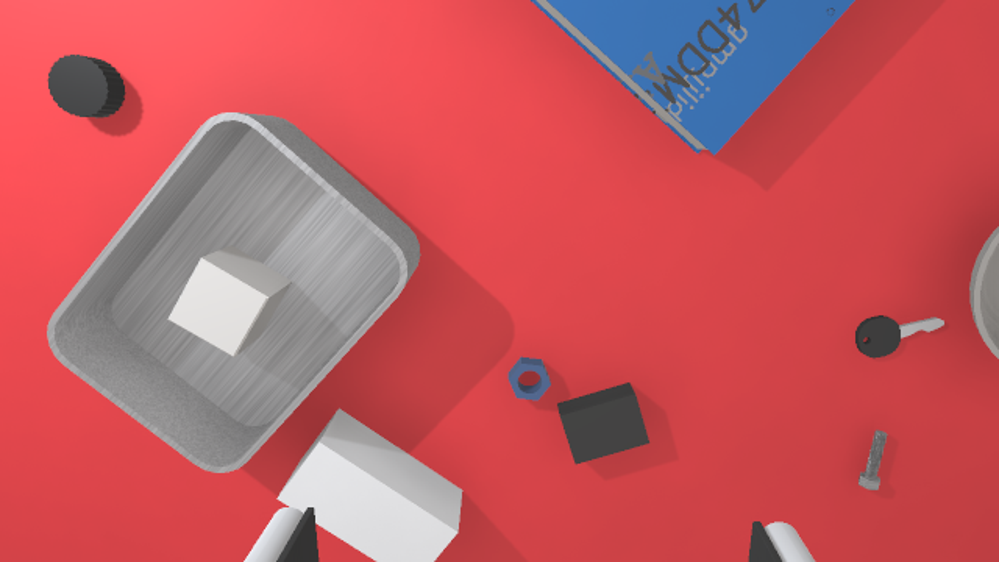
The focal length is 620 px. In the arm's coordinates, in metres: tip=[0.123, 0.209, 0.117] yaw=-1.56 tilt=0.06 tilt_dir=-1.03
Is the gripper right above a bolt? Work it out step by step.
Bolt: at (873, 462)
Where the gripper would land: (511, 314)
Error right in the picture: about 0.195 m
Error up in the picture: about -0.082 m
Picture right, in the arm's axes = (cos(yaw), sin(yaw)) = (cos(-1.56), sin(-1.56)) = (0.011, -1.000)
Picture up, in the arm's axes = (-sin(yaw), cos(yaw)) = (1.000, 0.011)
Move = error right * picture right + error up * picture up = 0.195 * (0.011, -1.000) + (-0.082) * (1.000, 0.011) = (-0.080, -0.196) m
New position = tip + move = (0.123, 0.209) + (-0.080, -0.196) = (0.043, 0.013) m
Distance to move = sqrt((-0.080)^2 + (-0.196)^2) = 0.212 m
Lined up (within 0.02 m)? 0.212 >= 0.02, so no
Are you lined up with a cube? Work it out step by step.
Cube: at (230, 300)
Where the gripper would land: (511, 314)
Error right in the picture: about -0.129 m
Error up in the picture: about 0.017 m
Picture right, in the arm's axes = (cos(yaw), sin(yaw)) = (cos(-1.56), sin(-1.56)) = (0.011, -1.000)
Picture up, in the arm's axes = (-sin(yaw), cos(yaw)) = (1.000, 0.011)
Move = error right * picture right + error up * picture up = -0.129 * (0.011, -1.000) + 0.017 * (1.000, 0.011) = (0.016, 0.129) m
New position = tip + move = (0.123, 0.209) + (0.016, 0.129) = (0.139, 0.338) m
Distance to move = sqrt(0.016^2 + 0.129^2) = 0.130 m
Lined up (within 0.02 m)? 0.130 >= 0.02, so no
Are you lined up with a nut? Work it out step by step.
Nut: at (534, 389)
Where the gripper would land: (511, 314)
Error right in the picture: about 0.012 m
Error up in the picture: about -0.039 m
Picture right, in the arm's axes = (cos(yaw), sin(yaw)) = (cos(-1.56), sin(-1.56)) = (0.011, -1.000)
Picture up, in the arm's axes = (-sin(yaw), cos(yaw)) = (1.000, 0.011)
Move = error right * picture right + error up * picture up = 0.012 * (0.011, -1.000) + (-0.039) * (1.000, 0.011) = (-0.039, -0.012) m
New position = tip + move = (0.123, 0.209) + (-0.039, -0.012) = (0.084, 0.197) m
Distance to move = sqrt((-0.039)^2 + (-0.012)^2) = 0.041 m
Lined up (within 0.02 m)? 0.041 >= 0.02, so no
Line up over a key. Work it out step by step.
Key: at (888, 334)
Where the gripper would land: (511, 314)
Error right in the picture: about 0.195 m
Error up in the picture: about -0.011 m
Picture right, in the arm's axes = (cos(yaw), sin(yaw)) = (cos(-1.56), sin(-1.56)) = (0.011, -1.000)
Picture up, in the arm's axes = (-sin(yaw), cos(yaw)) = (1.000, 0.011)
Move = error right * picture right + error up * picture up = 0.195 * (0.011, -1.000) + (-0.011) * (1.000, 0.011) = (-0.009, -0.195) m
New position = tip + move = (0.123, 0.209) + (-0.009, -0.195) = (0.114, 0.014) m
Distance to move = sqrt((-0.009)^2 + (-0.195)^2) = 0.195 m
Lined up already (within 0.02 m)? 0.195 >= 0.02, so no
